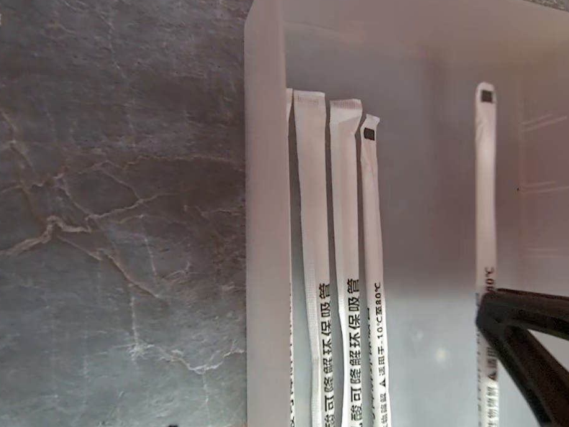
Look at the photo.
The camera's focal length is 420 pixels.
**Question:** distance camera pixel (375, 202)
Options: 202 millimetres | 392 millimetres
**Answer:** 202 millimetres

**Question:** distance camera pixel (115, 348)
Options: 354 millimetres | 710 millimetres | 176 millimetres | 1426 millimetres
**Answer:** 176 millimetres

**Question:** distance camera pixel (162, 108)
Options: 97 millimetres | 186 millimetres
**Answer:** 186 millimetres

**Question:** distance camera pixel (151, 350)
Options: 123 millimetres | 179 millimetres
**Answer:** 179 millimetres

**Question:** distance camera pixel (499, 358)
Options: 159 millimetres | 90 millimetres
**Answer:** 159 millimetres

